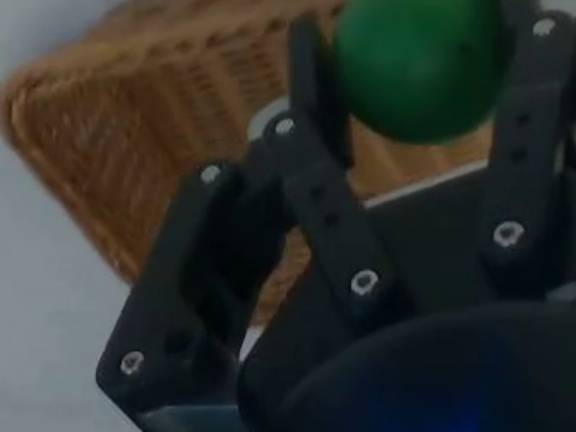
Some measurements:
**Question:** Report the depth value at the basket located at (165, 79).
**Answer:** 17.9 in.

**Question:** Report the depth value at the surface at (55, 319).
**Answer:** 25.0 in.

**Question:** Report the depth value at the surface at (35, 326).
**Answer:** 25.3 in.

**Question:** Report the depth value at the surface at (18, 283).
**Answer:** 24.0 in.

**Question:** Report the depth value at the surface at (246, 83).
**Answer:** 17.8 in.

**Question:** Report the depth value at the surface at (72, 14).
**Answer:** 17.7 in.

